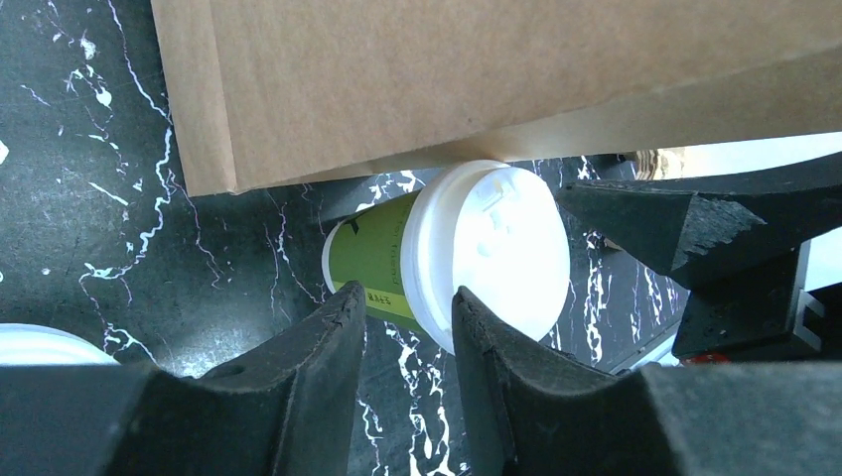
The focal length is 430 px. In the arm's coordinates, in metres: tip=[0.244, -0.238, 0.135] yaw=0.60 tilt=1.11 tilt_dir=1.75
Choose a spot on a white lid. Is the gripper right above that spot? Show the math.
White lid: pixel (33, 344)
Where the gripper would land: (271, 287)
Gap right in the picture ≈ -0.101 m
Gap up in the picture ≈ -0.020 m
Picture right, in the arm's axes = (cos(yaw), sin(yaw)) = (cos(0.60), sin(0.60)) = (0.825, 0.565)
Picture up, in the arm's axes = (-sin(yaw), cos(yaw)) = (-0.565, 0.825)
Move = gap right · picture right + gap up · picture up = -0.101 · (0.825, 0.565) + (-0.020) · (-0.565, 0.825) = (-0.072, -0.074) m
New position = tip + move = (0.244, -0.238) + (-0.072, -0.074) = (0.172, -0.312) m
Distance to move = √((-0.072)² + (-0.074)²) = 0.103 m
Lined up (within 0.02 m)? 0.103 ≥ 0.02, so no
